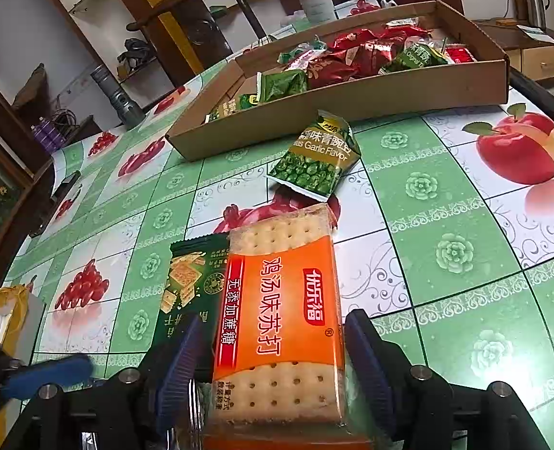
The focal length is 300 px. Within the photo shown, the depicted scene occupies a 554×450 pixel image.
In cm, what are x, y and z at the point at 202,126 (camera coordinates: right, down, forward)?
(-6.4, -8.5, 24.0)

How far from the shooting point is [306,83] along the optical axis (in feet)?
0.780

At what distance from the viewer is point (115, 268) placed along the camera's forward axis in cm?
22.5

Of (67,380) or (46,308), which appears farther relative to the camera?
(46,308)

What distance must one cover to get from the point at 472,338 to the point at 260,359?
87mm

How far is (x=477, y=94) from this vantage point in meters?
0.158

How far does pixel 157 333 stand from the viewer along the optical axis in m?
0.151

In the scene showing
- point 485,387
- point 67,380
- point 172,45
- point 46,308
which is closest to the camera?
point 485,387

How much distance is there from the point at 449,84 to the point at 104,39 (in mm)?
1649

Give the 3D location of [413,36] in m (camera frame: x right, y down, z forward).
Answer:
(0.136, -0.189, 0.227)

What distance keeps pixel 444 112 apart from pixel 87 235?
0.376 meters

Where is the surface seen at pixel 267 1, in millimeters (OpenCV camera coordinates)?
(-44, -1147, 1195)

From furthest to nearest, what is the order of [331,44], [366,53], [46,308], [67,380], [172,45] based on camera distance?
[172,45] → [331,44] → [46,308] → [366,53] → [67,380]

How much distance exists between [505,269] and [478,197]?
45mm

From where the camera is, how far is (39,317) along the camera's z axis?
0.758 ft

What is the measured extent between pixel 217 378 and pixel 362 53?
25.7cm

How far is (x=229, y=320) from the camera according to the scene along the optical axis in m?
0.122

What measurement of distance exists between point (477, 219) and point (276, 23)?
1.560 metres

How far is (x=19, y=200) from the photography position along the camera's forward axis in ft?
3.291

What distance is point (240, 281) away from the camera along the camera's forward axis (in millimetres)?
134

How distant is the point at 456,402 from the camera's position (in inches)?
2.39

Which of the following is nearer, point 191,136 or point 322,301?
point 322,301
